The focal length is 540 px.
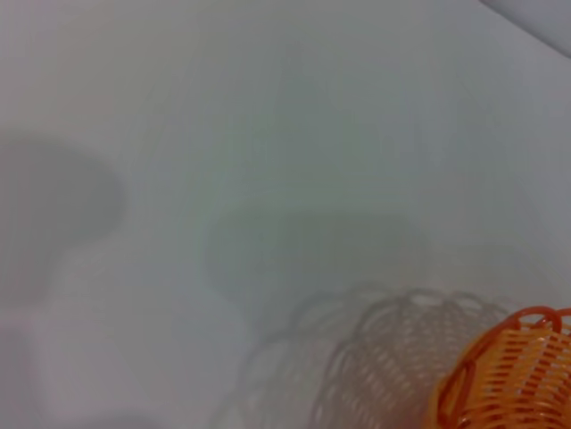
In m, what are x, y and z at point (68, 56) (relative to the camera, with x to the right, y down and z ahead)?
(-0.069, -0.052, 0.178)

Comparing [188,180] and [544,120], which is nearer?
[188,180]

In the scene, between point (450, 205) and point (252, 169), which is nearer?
point (252, 169)

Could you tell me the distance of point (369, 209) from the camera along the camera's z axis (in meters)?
0.245

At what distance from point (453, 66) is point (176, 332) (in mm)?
236

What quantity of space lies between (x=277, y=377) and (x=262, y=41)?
0.138 metres

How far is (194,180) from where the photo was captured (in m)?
0.194

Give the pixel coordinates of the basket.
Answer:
(508, 376)

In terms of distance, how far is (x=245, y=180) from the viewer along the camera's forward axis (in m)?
0.208

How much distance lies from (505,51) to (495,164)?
97 millimetres

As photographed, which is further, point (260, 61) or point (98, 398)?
point (260, 61)

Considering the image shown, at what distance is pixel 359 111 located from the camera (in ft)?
0.851

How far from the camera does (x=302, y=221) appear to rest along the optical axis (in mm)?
219

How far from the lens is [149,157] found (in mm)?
186

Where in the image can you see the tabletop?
[268, 134]

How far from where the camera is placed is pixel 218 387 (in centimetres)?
17.8

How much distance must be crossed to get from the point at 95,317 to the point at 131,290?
0.014m

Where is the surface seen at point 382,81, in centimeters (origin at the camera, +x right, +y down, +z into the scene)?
(5.2, -6.8, 27.6)

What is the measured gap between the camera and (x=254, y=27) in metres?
0.232
